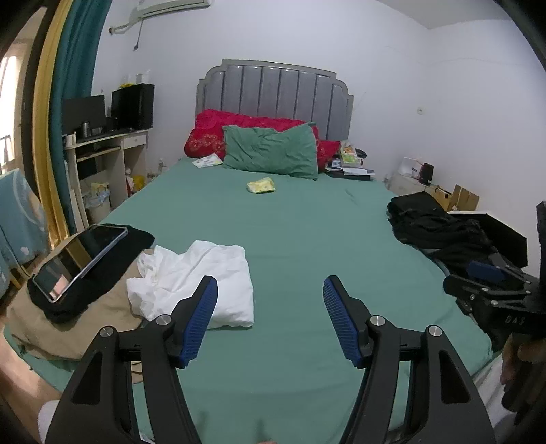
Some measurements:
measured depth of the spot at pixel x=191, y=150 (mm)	1385
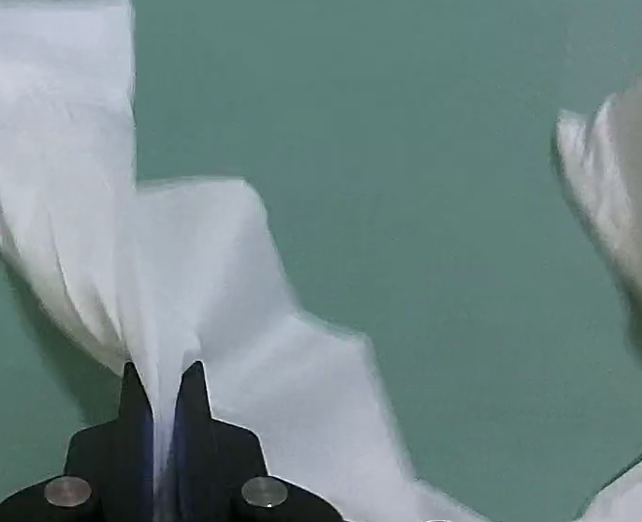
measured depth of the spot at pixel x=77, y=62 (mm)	219
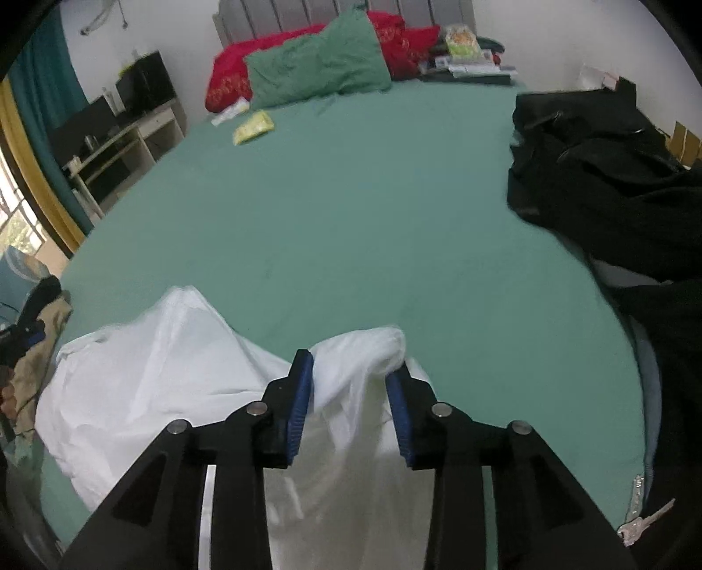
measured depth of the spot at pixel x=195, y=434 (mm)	65
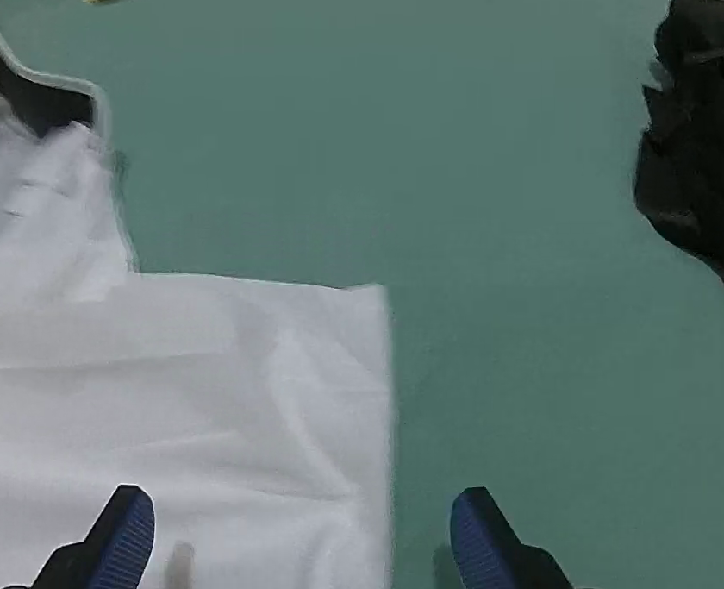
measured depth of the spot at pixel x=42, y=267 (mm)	189
